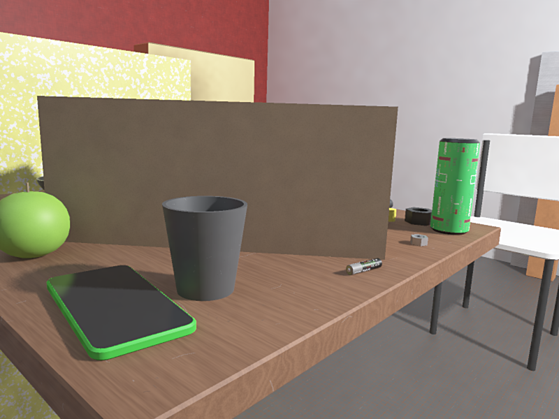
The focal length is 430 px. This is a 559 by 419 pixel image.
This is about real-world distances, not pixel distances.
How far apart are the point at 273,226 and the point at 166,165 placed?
14.0 centimetres

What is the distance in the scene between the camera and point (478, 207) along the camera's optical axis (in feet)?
6.624

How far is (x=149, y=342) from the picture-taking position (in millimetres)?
288

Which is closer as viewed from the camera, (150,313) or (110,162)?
(150,313)

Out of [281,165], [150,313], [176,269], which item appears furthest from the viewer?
[281,165]

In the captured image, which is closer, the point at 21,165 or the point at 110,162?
the point at 110,162

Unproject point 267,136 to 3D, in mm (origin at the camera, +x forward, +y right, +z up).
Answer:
(473, -13, 80)

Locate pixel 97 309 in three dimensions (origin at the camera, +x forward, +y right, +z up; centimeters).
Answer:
(32.6, -13.8, -7.5)

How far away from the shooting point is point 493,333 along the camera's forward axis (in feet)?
6.155

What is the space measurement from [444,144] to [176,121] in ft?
1.190

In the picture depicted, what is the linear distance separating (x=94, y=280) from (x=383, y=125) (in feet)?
1.065

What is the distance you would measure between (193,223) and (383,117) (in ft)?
0.789

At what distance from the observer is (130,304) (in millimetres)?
336

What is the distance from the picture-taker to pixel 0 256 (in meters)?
0.459

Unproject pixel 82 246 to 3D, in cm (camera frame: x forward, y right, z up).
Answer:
(50.2, -22.9, -4.4)

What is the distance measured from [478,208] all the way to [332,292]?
1.853 metres

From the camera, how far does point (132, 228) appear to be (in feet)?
1.666

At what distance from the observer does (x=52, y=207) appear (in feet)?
1.465

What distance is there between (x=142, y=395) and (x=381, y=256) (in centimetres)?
31.9

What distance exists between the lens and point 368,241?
1.601 feet

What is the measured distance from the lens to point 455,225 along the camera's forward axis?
0.603 m

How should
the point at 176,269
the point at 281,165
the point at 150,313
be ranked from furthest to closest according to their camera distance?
1. the point at 281,165
2. the point at 176,269
3. the point at 150,313
